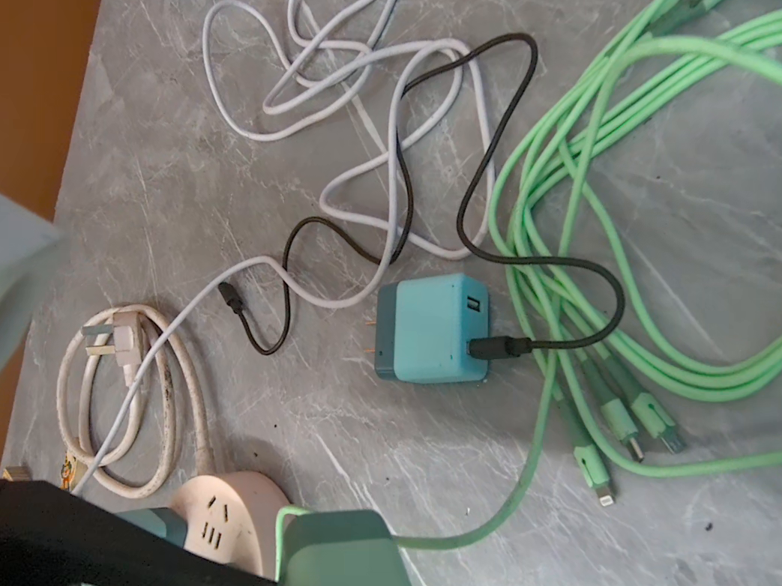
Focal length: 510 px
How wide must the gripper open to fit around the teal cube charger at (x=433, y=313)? approximately 4.9 cm
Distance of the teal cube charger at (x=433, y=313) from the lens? approximately 20.8 cm
